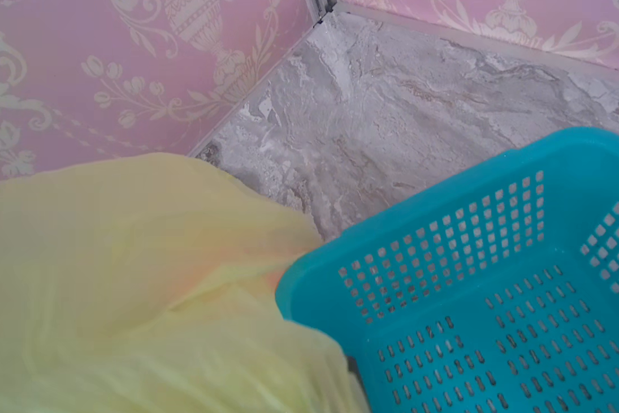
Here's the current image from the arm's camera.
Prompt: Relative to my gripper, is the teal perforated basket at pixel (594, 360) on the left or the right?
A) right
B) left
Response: A

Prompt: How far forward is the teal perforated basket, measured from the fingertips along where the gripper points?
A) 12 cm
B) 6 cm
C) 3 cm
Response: A

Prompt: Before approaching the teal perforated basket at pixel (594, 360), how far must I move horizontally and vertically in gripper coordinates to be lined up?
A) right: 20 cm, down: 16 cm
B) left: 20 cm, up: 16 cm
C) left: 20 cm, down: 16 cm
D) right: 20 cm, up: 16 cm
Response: A

